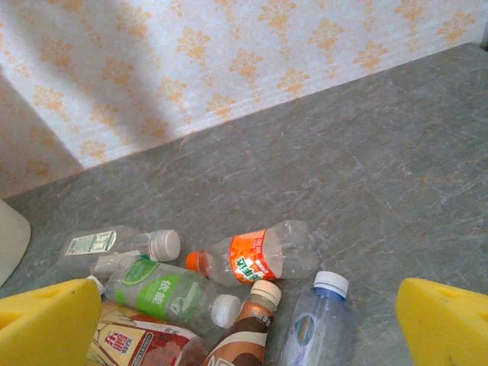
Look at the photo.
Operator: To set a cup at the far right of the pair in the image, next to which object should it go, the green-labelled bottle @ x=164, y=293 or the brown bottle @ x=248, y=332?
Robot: the brown bottle
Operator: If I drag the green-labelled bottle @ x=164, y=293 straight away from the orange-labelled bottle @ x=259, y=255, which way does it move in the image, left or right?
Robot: left
